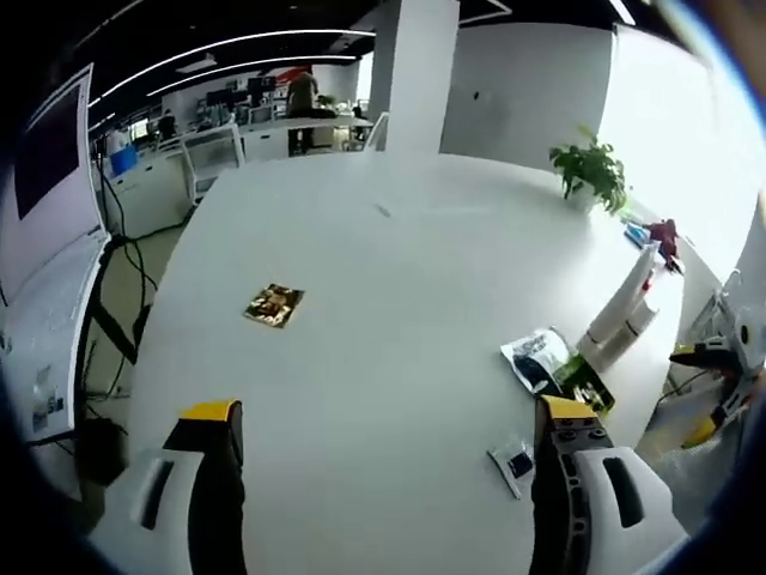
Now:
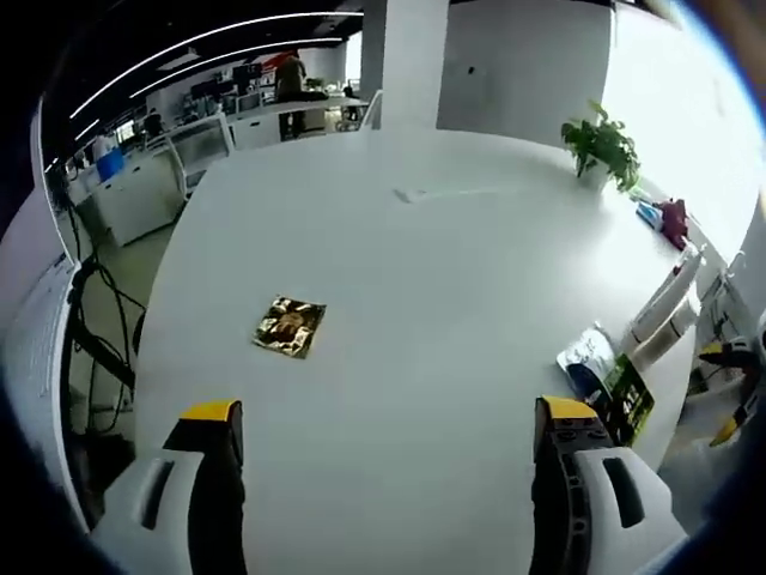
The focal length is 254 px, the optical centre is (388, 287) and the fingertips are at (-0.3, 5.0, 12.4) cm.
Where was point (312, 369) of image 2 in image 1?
[290, 339]
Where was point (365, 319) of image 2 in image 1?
[337, 303]
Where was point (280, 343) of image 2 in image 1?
[265, 316]
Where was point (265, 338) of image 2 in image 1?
[253, 312]
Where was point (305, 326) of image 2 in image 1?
[287, 305]
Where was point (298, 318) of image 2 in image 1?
[282, 299]
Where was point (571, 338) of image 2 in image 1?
[520, 334]
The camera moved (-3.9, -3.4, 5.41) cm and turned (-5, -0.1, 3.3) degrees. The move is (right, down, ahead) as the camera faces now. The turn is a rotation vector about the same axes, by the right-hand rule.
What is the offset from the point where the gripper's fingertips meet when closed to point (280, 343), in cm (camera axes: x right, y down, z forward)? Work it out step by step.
Match in image 1: (265, 316)
Lens distortion: small
Without the rotation = (265, 316) rotated by (5, 0.1, -3.3) degrees = (268, 301)
Disparity in y = 301 - 343 = -42 px
Pixels from centre = 301 - 287 = 14 px
Depth = (focal length * move down - pixels from centre * move ahead) / disparity = (254 * (-3.4) - 14 * 5.41) / (-42) = (-863.6 - 75.74) / (-42) = -939.34 / (-42) = 22.4 cm
Right of the camera ~ -10.3 cm
Down from the camera ~ 5.3 cm
Offset = (right, down, depth) - fingertips = (-10.3, 5.3, 22.4) - (-0.3, 5.0, 12.4) = (-10.0, 0.3, 10.0) cm
Is that point where the fingertips would close? no
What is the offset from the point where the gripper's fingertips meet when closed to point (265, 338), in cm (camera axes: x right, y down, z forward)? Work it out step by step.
Match in image 1: (253, 312)
Lens distortion: small
Without the rotation = (253, 312) rotated by (5, 0.1, -3.3) degrees = (255, 297)
Disparity in y = 297 - 338 = -41 px
Pixels from centre = 297 - 287 = 10 px
Depth = (focal length * move down - pixels from centre * move ahead) / disparity = (254 * (-3.4) - 10 * 5.41) / (-41) = (-863.6 - 54.1) / (-41) = -917.7 / (-41) = 22.4 cm
Right of the camera ~ -12.1 cm
Down from the camera ~ 5.0 cm
Offset = (right, down, depth) - fingertips = (-12.1, 5.0, 22.4) - (-0.3, 5.0, 12.4) = (-11.8, 0.0, 10.0) cm
Is that point where the fingertips would close? no
